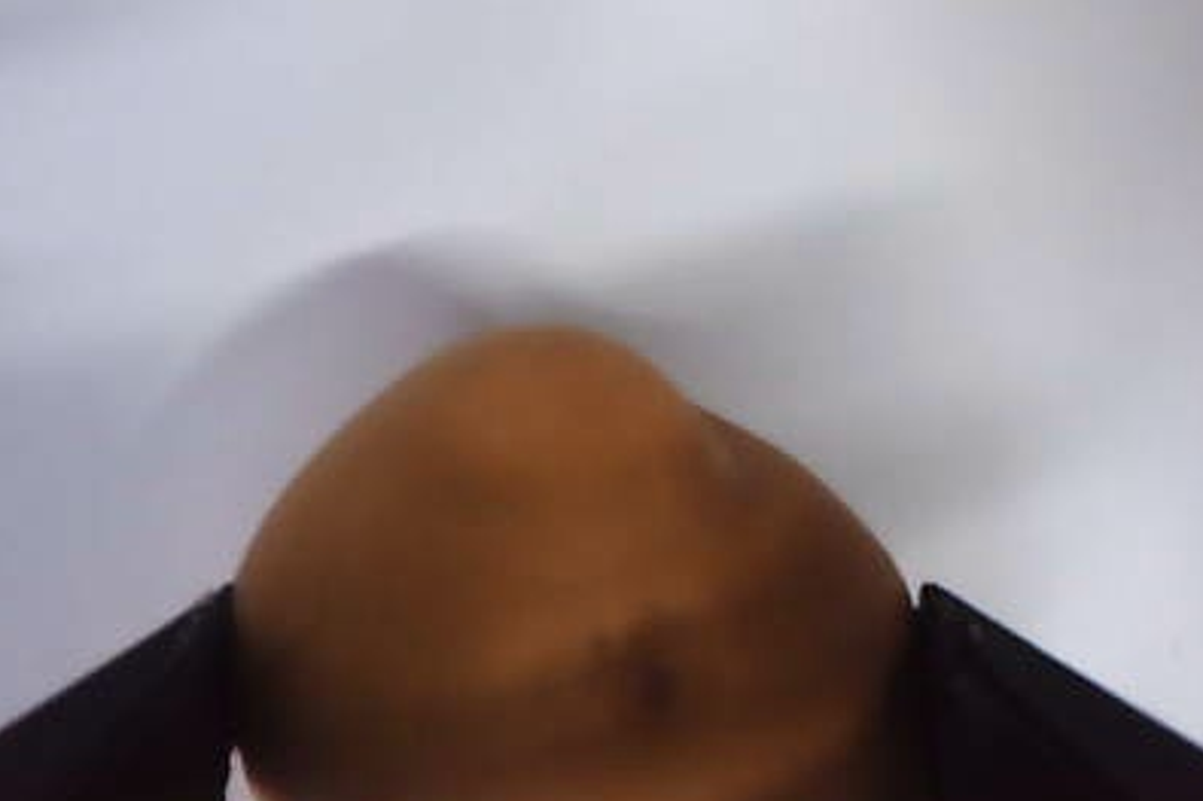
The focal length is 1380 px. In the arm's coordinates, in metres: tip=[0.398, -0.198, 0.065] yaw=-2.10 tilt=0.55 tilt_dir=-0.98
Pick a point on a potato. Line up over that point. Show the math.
Potato: at (601, 695)
Spot straight below the gripper: (576, 637)
Offset right in the image ≈ -0.003 m
Offset up in the image ≈ -0.003 m
Image right, in the arm's axes = (cos(yaw), sin(yaw)) = (cos(-2.10), sin(-2.10)) = (-0.505, -0.863)
Image up, in the arm's axes = (-sin(yaw), cos(yaw)) = (0.863, -0.505)
Move = offset right × image right + offset up × image up = -0.003 × (-0.505, -0.863) + (-0.003) × (0.863, -0.505) = (-0.001, 0.004) m
Goal = tip + move = (0.398, -0.198) + (-0.001, 0.004) = (0.397, -0.194) m
Distance to move = √((-0.001)² + 0.004²) = 0.004 m
Already lined up (within 0.02 m)? 0.004 < 0.02, so yes
